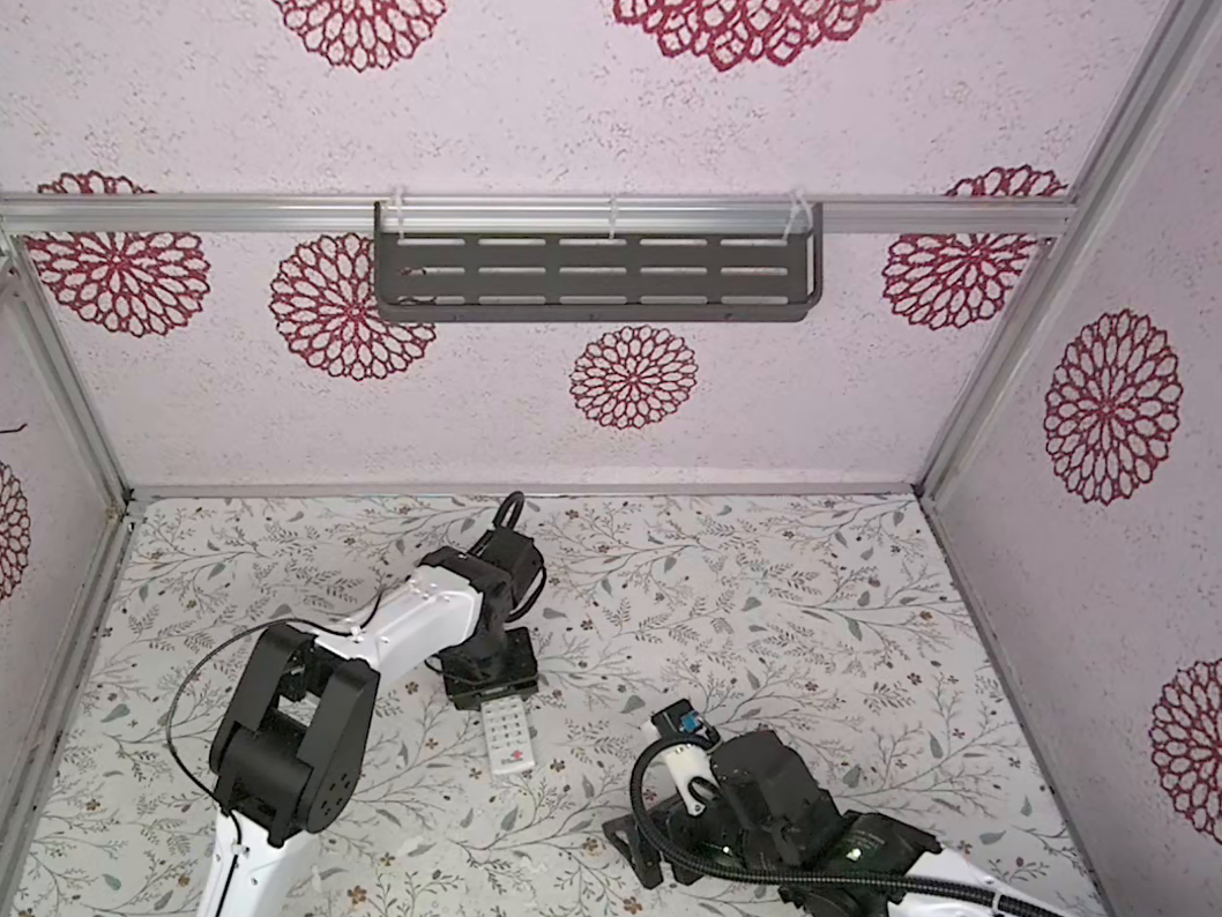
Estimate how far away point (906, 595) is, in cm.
112.5
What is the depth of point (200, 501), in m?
1.229
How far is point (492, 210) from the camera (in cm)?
93.4
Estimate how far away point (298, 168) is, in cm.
93.0
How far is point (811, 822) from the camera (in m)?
0.638
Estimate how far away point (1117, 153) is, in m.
0.884
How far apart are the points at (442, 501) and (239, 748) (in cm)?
67.7
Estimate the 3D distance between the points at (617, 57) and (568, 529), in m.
0.569
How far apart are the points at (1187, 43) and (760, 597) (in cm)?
68.6
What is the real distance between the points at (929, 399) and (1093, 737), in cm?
47.9
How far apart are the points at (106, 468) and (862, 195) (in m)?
1.024
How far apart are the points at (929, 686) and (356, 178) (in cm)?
88.5
